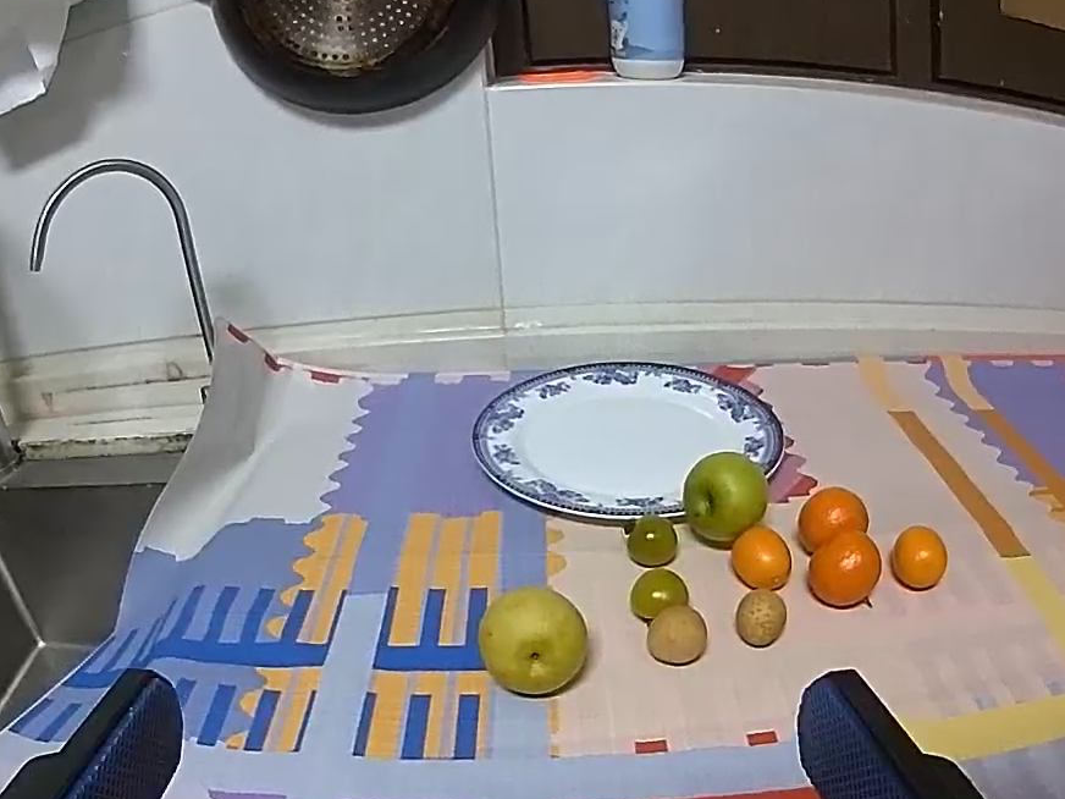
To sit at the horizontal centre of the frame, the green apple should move left.
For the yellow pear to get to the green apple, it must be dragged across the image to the right.
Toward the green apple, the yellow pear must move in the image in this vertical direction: up.
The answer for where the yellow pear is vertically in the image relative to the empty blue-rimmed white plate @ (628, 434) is down.
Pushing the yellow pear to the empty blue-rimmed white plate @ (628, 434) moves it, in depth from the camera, farther
